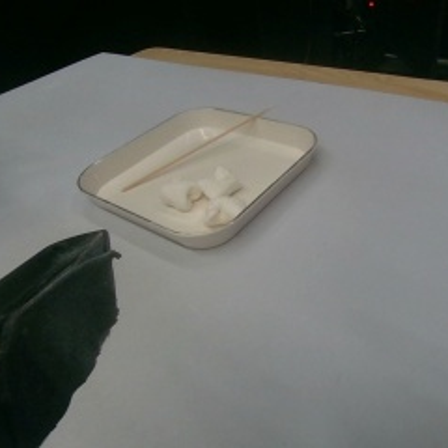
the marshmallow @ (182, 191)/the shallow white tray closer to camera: marshmallow
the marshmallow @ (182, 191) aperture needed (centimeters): 2.9
